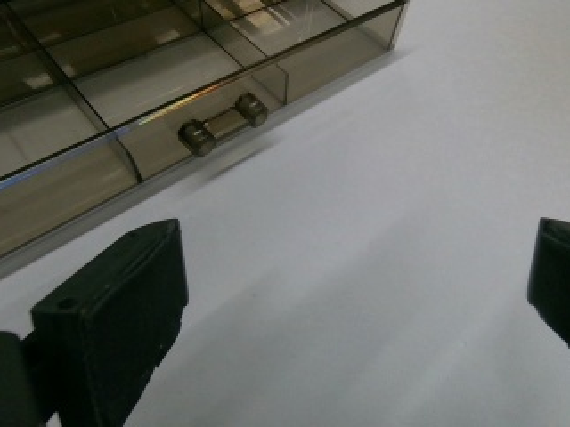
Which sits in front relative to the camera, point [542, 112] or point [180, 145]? That would be point [180, 145].
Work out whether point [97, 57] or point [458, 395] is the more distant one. That would be point [97, 57].
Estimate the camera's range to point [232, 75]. 14.3 cm or so.
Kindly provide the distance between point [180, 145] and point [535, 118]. Around 17.2 cm, point to point.
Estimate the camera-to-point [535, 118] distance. Its depth is about 18.6 cm.
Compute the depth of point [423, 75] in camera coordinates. That's 20.0 cm.
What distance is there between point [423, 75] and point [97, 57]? roughly 16.1 cm
